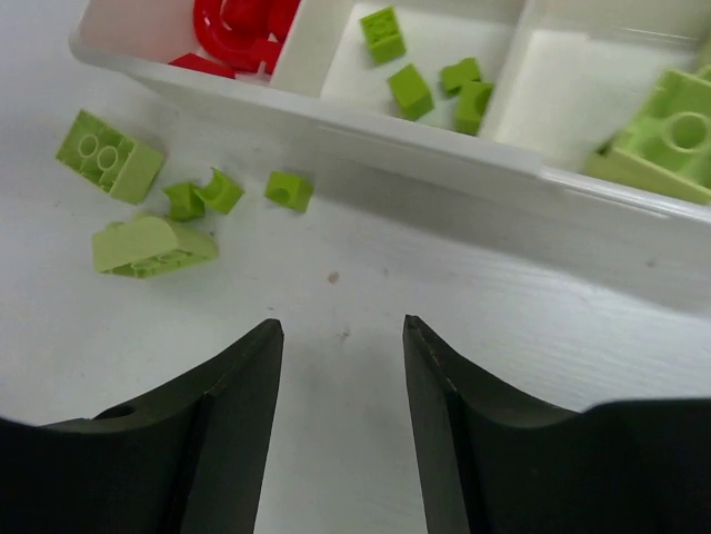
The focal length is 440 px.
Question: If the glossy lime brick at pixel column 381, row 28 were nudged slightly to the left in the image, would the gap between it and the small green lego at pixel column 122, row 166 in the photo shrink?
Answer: yes

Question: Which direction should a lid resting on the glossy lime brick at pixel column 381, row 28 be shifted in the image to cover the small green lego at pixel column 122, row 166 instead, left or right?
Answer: left

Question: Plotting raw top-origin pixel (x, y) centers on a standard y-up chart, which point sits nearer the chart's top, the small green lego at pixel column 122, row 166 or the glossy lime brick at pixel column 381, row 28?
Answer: the small green lego

